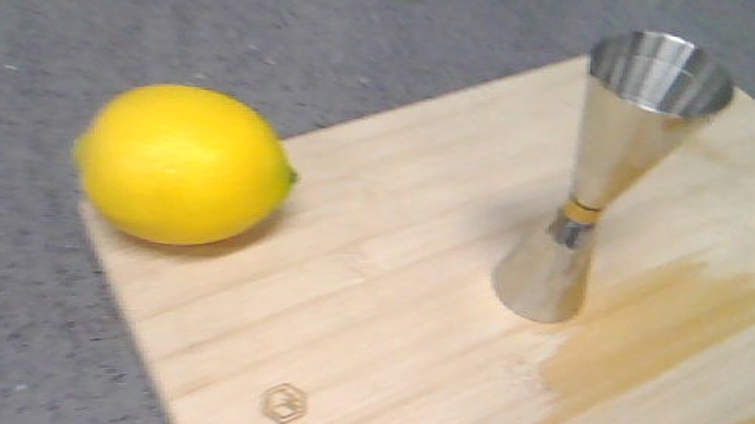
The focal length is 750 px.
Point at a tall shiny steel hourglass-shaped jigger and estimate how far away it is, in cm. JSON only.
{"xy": [655, 87], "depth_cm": 26.1}
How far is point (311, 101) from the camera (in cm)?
43.0
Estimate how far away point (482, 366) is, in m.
0.306
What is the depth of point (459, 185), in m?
0.374
